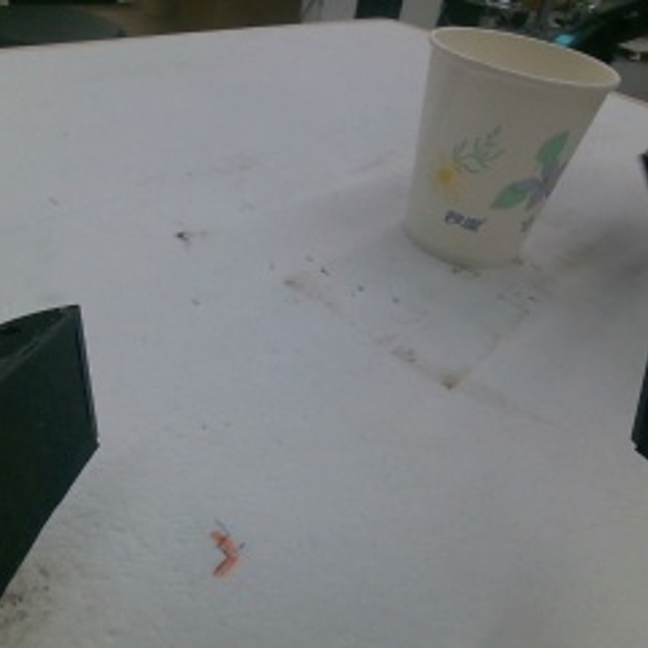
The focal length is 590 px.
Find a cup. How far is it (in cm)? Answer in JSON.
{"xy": [519, 90], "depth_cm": 20.0}
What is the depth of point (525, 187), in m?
0.227
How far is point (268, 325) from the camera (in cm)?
20.0
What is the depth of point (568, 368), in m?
0.207
